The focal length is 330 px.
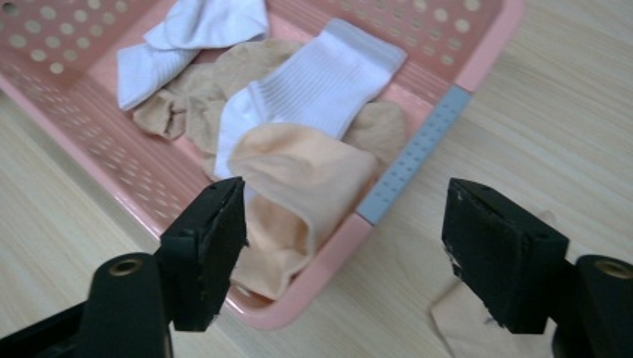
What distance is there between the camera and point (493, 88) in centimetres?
24.0

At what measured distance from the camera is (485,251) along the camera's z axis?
0.259 ft

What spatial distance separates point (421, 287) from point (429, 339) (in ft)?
0.101

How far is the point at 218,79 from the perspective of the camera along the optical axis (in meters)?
0.243

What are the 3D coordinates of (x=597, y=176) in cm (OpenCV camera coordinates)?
(18.7, -0.1, 21.4)

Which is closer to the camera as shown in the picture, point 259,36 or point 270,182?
point 270,182

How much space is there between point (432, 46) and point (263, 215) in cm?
16.6

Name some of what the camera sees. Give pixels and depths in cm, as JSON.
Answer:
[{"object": "peach sock", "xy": [299, 185], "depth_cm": 18.0}, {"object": "white sock", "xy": [321, 82], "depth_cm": 23.7}]

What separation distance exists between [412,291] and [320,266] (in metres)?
0.099

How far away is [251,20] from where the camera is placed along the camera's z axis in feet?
0.880

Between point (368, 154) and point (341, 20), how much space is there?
0.125 metres

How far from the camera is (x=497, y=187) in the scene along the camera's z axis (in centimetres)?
21.8

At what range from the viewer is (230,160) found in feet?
0.630

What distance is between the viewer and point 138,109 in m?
0.256

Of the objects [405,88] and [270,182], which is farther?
[405,88]

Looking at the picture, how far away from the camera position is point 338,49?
9.86 inches

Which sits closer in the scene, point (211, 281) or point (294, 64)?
point (211, 281)

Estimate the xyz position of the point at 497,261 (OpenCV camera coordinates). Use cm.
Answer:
(4.2, 1.9, 7.4)
